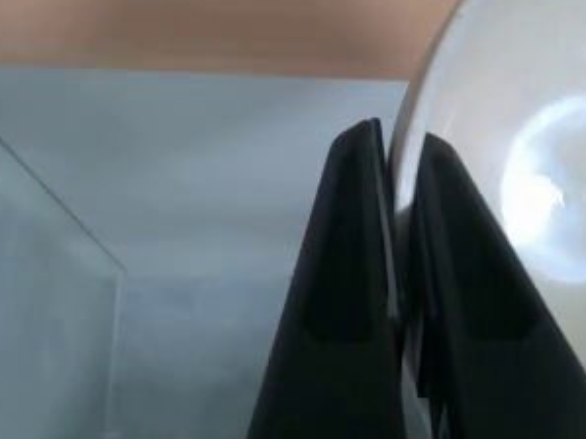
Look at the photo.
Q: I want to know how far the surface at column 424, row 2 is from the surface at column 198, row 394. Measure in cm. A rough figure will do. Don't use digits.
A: Seventy-five centimetres.
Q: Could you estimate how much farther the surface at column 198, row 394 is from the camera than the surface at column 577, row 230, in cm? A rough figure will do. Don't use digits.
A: Seventy-seven centimetres.
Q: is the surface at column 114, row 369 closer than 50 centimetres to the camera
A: No.
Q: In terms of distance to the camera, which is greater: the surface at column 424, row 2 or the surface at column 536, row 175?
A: The surface at column 424, row 2.
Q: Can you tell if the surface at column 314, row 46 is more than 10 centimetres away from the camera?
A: Yes.
